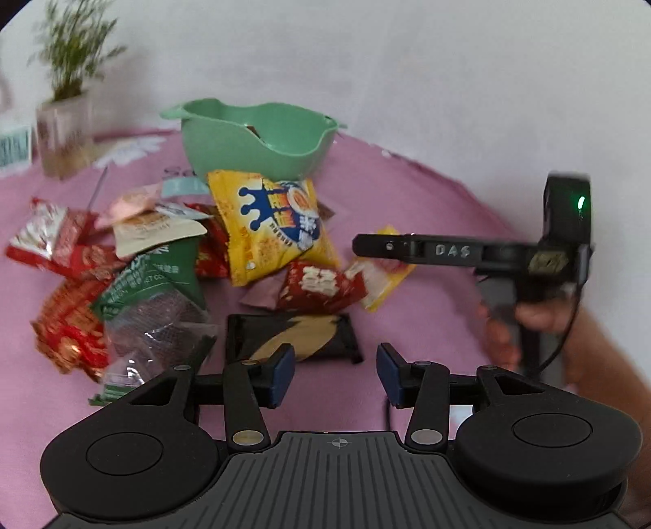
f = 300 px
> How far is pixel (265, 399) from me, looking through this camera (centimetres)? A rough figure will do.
The distance from the camera to pixel (265, 399) is 9 cm.
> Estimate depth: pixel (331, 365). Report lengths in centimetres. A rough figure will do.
Pixel (331, 365) has a depth from the camera of 20 cm.
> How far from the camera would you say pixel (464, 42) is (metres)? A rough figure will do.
From where the picture was taken, pixel (464, 42) is about 0.42 m away.
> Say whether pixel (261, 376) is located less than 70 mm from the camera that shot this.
Nope
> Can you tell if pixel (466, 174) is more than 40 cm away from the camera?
Yep
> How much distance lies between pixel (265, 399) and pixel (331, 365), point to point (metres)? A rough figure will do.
Pixel (265, 399) and pixel (331, 365) sit about 0.11 m from each other.
